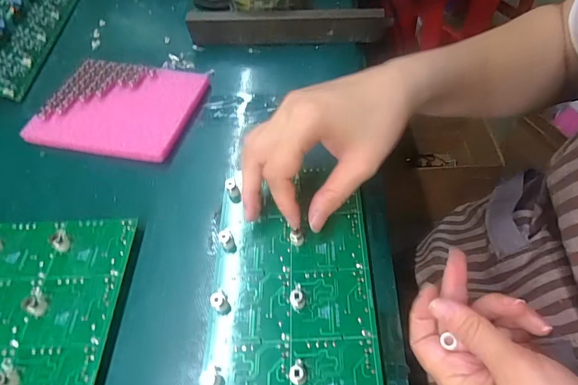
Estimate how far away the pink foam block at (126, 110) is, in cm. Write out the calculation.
Endpoints: (21, 136), (208, 78)
True span ≈ 19.0 cm
Span in the image = sqrt((208 - 21)^2 + (136 - 78)^2) = 196 px
Focal length ≈ 350 px
Distance from the camera = focal length * true span / span in the image = 350 * 19.0 / 196 = 33.9 cm
